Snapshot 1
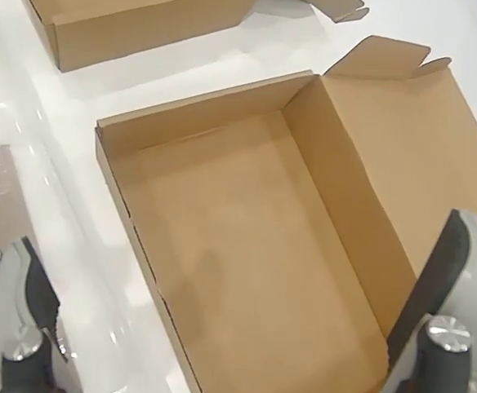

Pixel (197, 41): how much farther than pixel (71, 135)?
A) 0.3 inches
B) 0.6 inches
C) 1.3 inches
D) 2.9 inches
D
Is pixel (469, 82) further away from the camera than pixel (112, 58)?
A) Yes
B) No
A
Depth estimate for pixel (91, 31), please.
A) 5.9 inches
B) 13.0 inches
B
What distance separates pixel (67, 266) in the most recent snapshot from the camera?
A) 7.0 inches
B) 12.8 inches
B
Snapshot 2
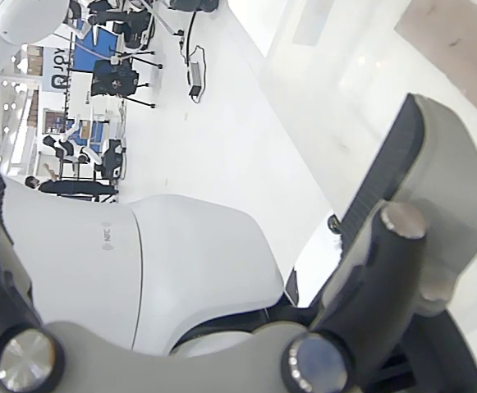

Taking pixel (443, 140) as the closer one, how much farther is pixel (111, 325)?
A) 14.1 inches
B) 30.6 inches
A
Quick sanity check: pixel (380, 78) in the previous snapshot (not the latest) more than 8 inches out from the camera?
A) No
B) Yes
B
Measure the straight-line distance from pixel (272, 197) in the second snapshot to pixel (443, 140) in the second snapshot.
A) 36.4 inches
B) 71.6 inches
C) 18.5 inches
B
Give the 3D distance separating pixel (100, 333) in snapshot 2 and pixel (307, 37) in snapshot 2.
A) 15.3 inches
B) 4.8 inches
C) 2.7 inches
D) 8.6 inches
A
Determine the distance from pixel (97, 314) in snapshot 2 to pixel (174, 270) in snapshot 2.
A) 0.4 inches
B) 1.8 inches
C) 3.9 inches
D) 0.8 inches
C
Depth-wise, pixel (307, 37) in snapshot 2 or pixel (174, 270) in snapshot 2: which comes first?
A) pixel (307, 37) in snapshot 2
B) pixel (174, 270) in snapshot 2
A
